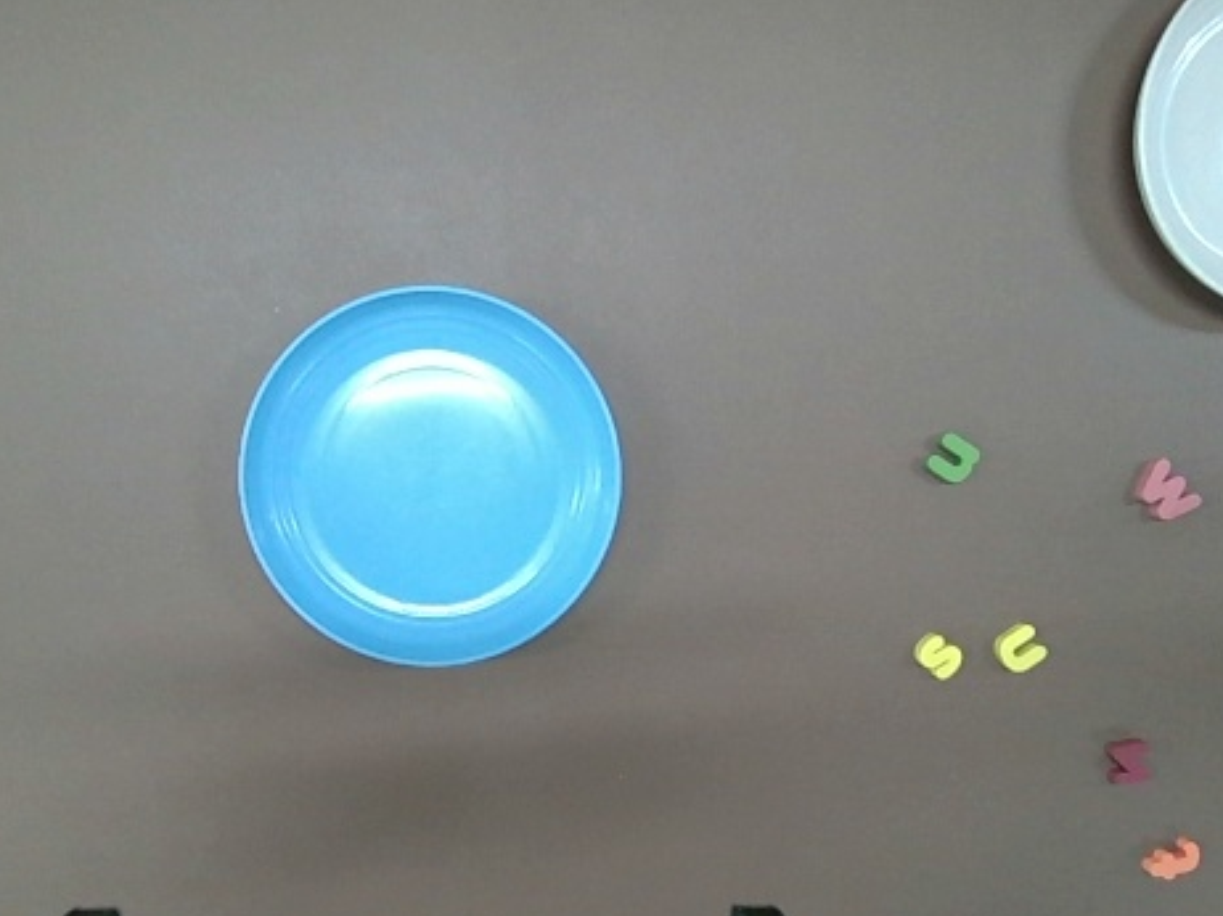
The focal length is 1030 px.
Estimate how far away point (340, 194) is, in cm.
53.5
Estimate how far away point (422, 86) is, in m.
0.530
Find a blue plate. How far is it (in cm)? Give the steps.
Pixel: (427, 464)
Opposite edges: (296, 341), (566, 611)
Size in the image = √((566 − 296)² + (611 − 341)²) = 382 px
Physical size ≈ 19.8 cm
Depth = focal length × physical size / size in the image = 1030 × 19.8 / 382 = 53.4 cm
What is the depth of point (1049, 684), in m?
0.585
